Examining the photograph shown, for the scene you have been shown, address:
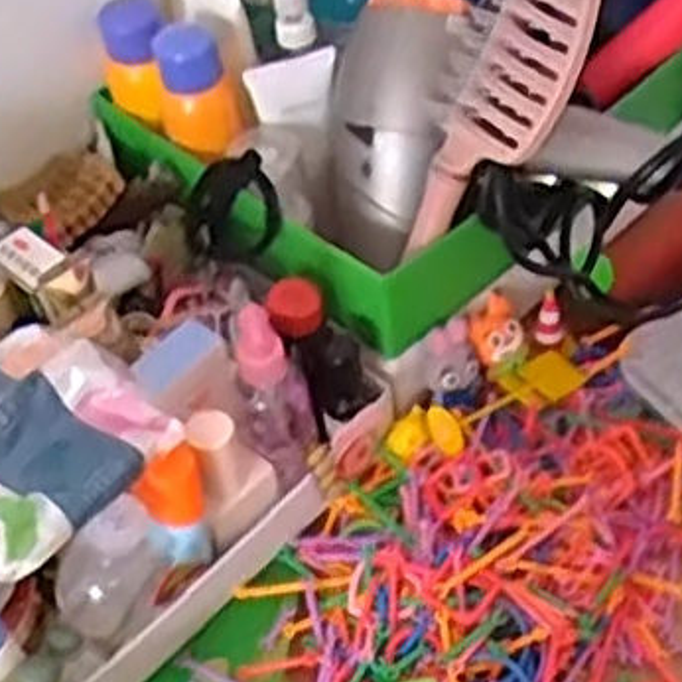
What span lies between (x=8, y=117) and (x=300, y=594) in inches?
12.02

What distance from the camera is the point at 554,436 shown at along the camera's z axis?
65.7 cm

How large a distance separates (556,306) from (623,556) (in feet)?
0.51

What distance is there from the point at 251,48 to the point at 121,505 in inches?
11.24

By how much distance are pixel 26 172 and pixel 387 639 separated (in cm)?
33.6

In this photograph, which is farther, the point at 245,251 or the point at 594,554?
the point at 245,251

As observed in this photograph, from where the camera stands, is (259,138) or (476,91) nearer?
(476,91)

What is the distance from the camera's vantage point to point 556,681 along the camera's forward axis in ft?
1.89

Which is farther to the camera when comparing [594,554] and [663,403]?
[663,403]

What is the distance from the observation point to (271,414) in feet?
2.01

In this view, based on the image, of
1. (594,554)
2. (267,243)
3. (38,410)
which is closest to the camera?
(38,410)

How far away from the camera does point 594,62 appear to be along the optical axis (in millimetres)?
742

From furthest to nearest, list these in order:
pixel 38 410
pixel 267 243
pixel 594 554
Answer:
1. pixel 267 243
2. pixel 594 554
3. pixel 38 410

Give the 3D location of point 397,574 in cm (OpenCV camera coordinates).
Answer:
(2.8, 11.7, 60.6)

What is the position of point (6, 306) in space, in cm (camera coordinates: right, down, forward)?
(-16.4, -1.6, 62.2)

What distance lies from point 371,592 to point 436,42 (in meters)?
0.28

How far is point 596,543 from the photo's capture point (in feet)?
1.99

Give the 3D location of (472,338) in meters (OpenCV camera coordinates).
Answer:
(0.072, -0.002, 0.675)

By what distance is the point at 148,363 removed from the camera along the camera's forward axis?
614 millimetres

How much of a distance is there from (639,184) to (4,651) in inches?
14.24

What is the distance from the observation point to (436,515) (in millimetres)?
629

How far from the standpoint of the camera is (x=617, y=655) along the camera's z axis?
0.58 metres

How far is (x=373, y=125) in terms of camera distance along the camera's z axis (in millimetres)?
645
